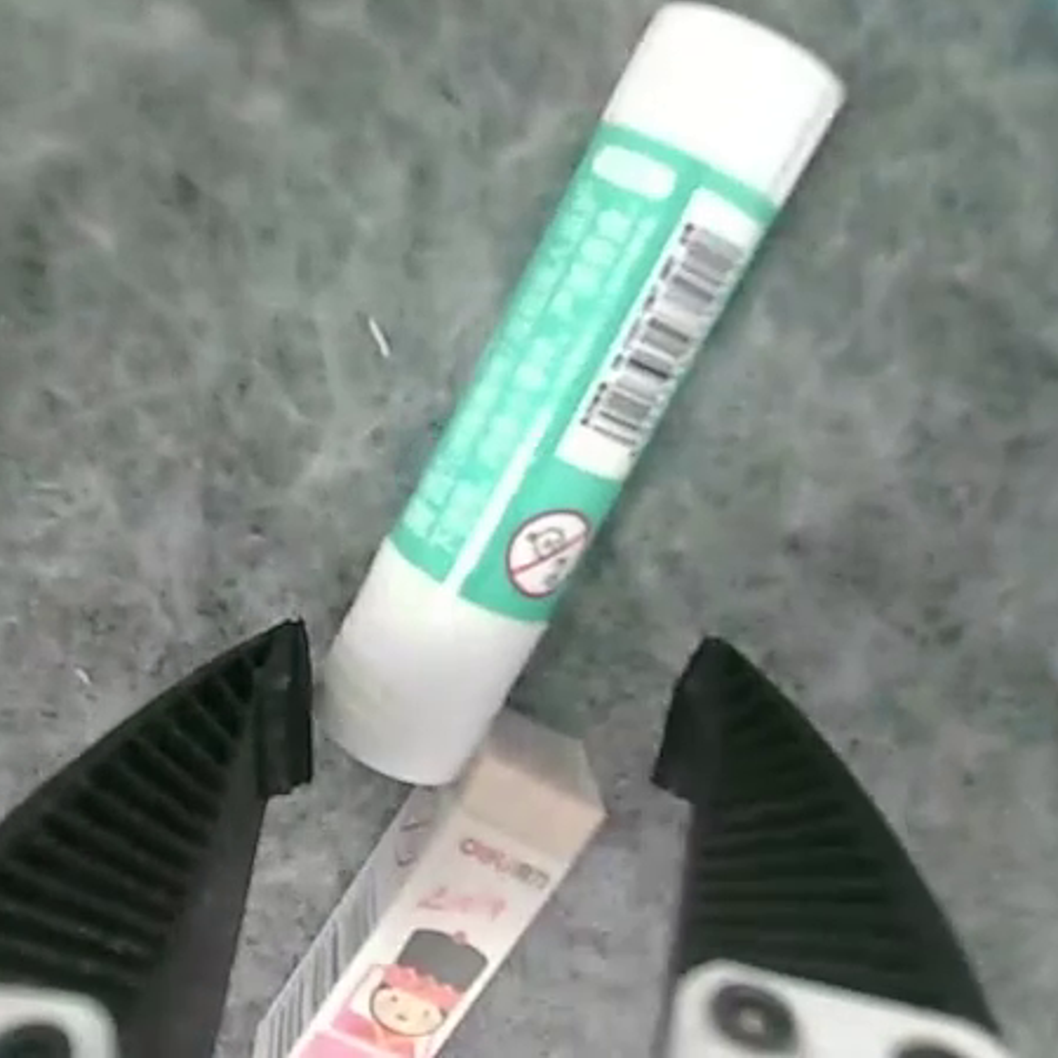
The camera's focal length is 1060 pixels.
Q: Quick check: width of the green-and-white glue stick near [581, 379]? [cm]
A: 2.0cm
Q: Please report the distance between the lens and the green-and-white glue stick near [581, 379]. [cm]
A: 10.5cm
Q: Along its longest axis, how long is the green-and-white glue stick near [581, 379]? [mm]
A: 84mm
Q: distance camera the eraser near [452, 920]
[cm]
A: 12.4cm
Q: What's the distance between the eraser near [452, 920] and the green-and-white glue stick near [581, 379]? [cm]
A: 6.5cm
